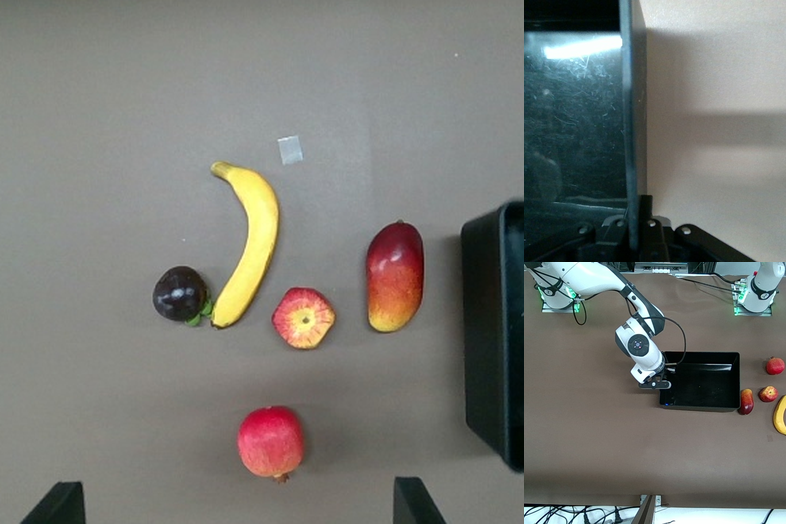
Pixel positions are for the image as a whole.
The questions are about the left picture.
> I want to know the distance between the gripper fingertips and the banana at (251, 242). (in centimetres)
43.6 centimeters
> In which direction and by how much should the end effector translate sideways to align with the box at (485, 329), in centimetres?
right 22.0 centimeters
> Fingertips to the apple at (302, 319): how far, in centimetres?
40.2 centimeters
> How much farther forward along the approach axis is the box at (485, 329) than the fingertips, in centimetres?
36.0 centimeters
